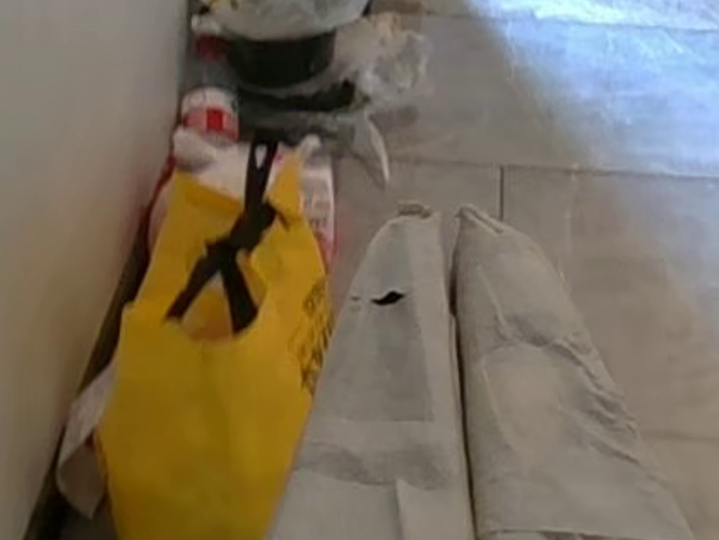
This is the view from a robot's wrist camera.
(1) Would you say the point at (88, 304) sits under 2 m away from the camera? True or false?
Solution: True
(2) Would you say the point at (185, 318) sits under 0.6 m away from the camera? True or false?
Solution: False
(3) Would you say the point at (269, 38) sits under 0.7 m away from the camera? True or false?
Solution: False
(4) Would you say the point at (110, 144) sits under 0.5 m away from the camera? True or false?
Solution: False
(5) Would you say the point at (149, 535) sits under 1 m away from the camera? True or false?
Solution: True
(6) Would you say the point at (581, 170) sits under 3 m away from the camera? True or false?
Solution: True
